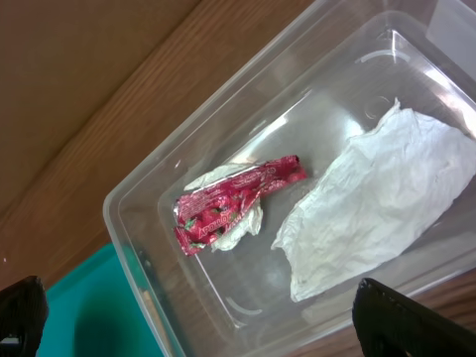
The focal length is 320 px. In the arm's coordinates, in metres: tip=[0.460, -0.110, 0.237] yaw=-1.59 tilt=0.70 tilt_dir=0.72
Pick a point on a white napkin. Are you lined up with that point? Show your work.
White napkin: pixel (403, 170)
Going straight down, the gripper lands at: (323, 231)
Offset right in the image ≈ 0.063 m
Offset up in the image ≈ 0.053 m
Image right, in the arm's axes = (cos(yaw), sin(yaw)) = (cos(-1.59), sin(-1.59)) = (-0.019, -1.000)
Image up, in the arm's axes = (-sin(yaw), cos(yaw)) = (1.000, -0.019)
Move = offset right × image right + offset up × image up = 0.063 × (-0.019, -1.000) + 0.053 × (1.000, -0.019) = (0.052, -0.064) m
Target = tip + move = (0.460, -0.110) + (0.052, -0.064) = (0.512, -0.174) m
Length of the move = √(0.052² + (-0.064)²) = 0.082 m
Lined up (within 0.02 m)? 0.082 ≥ 0.02, so no
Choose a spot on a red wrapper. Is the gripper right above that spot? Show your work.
Red wrapper: pixel (211, 208)
Going straight down, the gripper lands at: (323, 231)
Offset right in the image ≈ -0.098 m
Offset up in the image ≈ 0.019 m
Image right, in the arm's axes = (cos(yaw), sin(yaw)) = (cos(-1.59), sin(-1.59)) = (-0.019, -1.000)
Image up, in the arm's axes = (-sin(yaw), cos(yaw)) = (1.000, -0.019)
Move = offset right × image right + offset up × image up = -0.098 × (-0.019, -1.000) + 0.019 × (1.000, -0.019) = (0.021, 0.098) m
Target = tip + move = (0.460, -0.110) + (0.021, 0.098) = (0.481, -0.012) m
Length of the move = √(0.021² + 0.098²) = 0.100 m
Lined up (within 0.02 m)? 0.100 ≥ 0.02, so no
